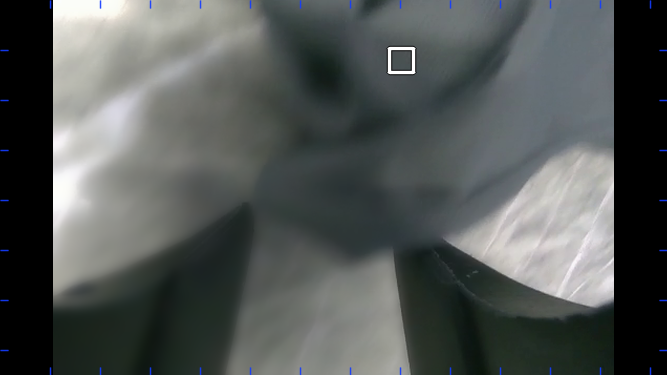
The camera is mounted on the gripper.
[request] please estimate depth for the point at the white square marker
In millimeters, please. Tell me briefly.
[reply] Its depth is about 135 millimeters.
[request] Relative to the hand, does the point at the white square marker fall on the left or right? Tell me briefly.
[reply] I'd say right.
